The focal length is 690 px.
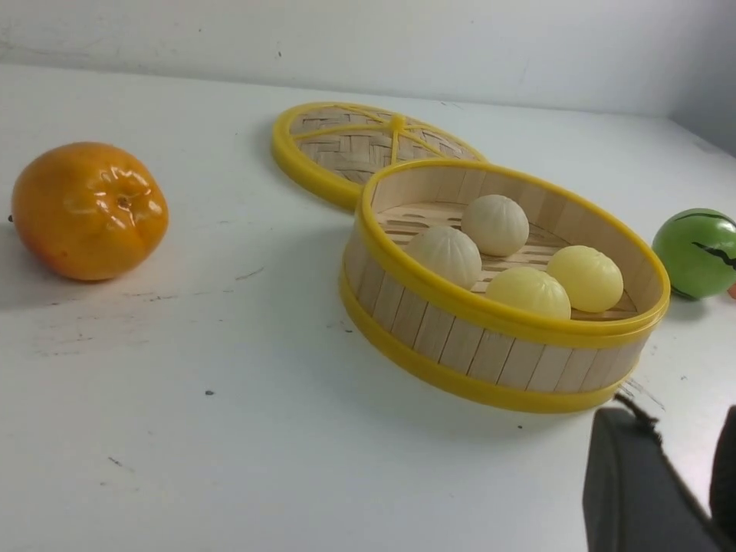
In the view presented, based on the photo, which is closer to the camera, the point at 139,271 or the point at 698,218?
the point at 139,271

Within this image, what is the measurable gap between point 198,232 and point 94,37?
325 mm

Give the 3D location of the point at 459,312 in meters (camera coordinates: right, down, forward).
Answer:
(0.053, 0.021, 0.396)

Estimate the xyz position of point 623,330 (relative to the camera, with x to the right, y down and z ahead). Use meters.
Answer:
(0.154, 0.033, 0.410)

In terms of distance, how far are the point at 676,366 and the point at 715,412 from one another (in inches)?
1.89

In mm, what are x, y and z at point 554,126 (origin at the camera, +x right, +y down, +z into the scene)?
(262, -211, 962)

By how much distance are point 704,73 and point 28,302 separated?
109.1 cm

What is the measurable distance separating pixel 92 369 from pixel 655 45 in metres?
0.97

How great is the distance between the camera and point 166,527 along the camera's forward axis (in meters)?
0.30

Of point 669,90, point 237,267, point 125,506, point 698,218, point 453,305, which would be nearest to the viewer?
point 125,506

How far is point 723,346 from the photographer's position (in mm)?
548

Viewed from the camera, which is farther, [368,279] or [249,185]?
[249,185]

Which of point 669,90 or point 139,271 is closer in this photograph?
point 139,271

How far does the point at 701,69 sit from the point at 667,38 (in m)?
0.12

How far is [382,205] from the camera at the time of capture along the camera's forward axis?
524mm

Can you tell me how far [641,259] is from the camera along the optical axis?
50.9 centimetres

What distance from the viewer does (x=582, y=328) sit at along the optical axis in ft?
1.30

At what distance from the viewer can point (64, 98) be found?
2.103 feet

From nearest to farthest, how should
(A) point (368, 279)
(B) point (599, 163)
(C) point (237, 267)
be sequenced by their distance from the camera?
(A) point (368, 279) < (C) point (237, 267) < (B) point (599, 163)

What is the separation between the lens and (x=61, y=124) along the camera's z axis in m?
0.60

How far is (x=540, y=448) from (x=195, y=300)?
22.7cm

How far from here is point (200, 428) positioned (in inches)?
13.86

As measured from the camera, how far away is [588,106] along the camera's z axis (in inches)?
41.64
